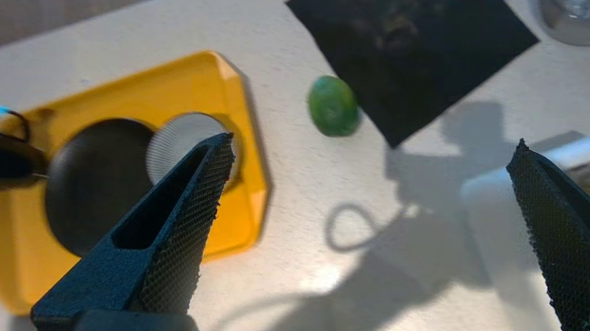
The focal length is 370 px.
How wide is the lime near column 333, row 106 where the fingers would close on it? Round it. 6 centimetres
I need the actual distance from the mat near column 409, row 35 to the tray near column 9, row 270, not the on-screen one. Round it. 65 centimetres
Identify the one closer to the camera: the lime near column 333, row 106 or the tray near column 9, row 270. The lime
